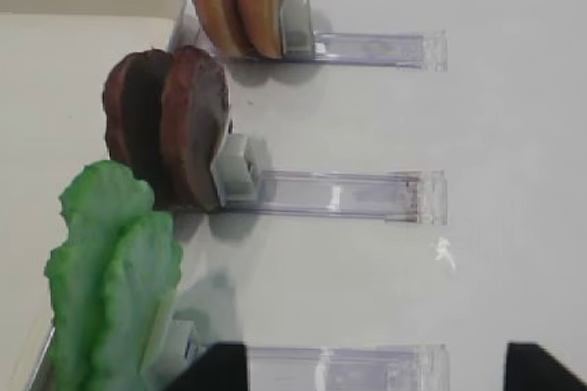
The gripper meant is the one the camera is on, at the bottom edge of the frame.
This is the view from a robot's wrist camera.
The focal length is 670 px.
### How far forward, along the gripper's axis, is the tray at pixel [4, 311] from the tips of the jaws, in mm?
231 mm

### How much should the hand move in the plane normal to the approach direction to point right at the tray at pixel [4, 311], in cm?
left by 20.5 cm, then down by 10.1 cm

